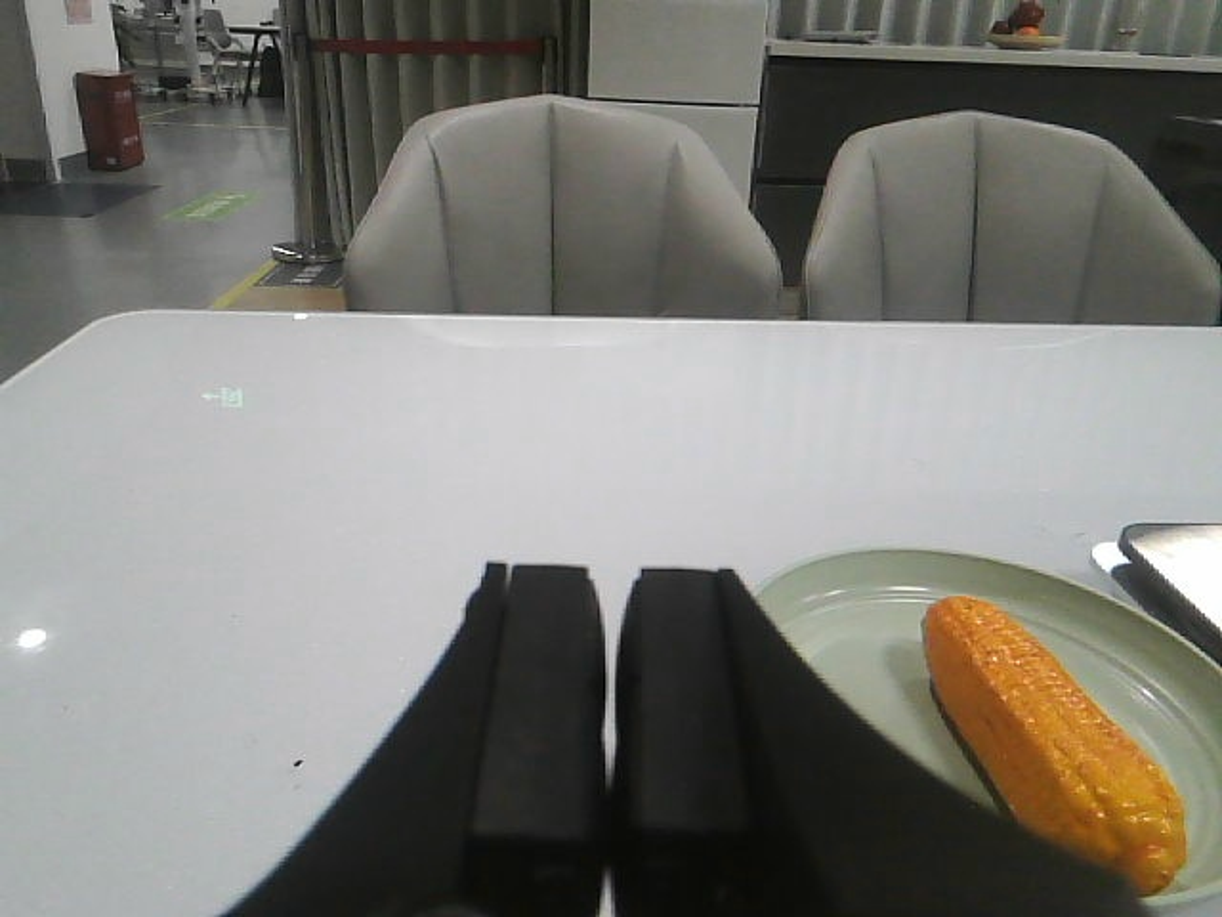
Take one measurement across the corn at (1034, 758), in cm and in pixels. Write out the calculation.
Real span ≈ 4.4 cm
Edges: (999, 792), (1093, 702)
Span in pixels = √((1093 - 999)² + (792 - 702)²) = 130 px
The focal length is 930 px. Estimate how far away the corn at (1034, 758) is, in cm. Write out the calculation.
Distance = focal length × real span / span in pixels = 930 × 4.4 / 130 = 31.5 cm
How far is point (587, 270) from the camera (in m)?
1.138
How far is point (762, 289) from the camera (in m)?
1.059
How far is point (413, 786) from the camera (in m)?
0.074
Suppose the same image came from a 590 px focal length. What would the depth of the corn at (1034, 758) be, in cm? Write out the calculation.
Distance = focal length × real span / span in pixels = 590 × 4.4 / 130 = 20.0 cm
